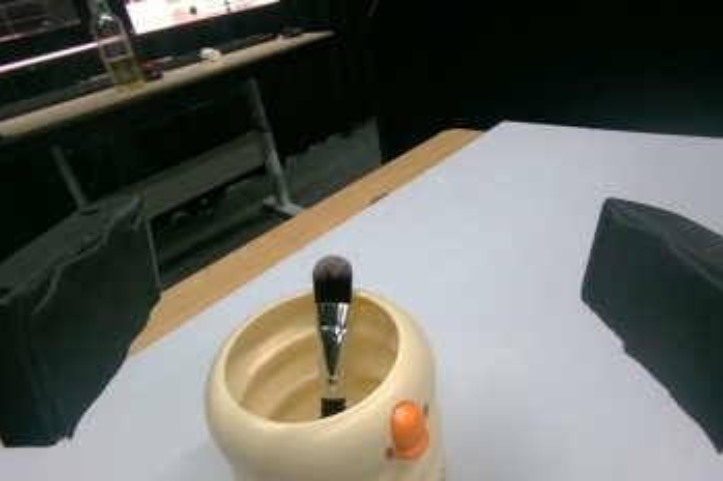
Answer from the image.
Compute the real length of the orange knob at (407, 430). Tell me briefly. -> Somewhere around 0.021 meters.
Compute the norm of the vector from the bottle at (117, 48) to the orange knob at (407, 430). Tell me briefly. -> Close to 1.297 meters.
quick check: the orange knob at (407, 430) or the bottle at (117, 48) closer to cam? Tell me briefly. -> Closer: the orange knob
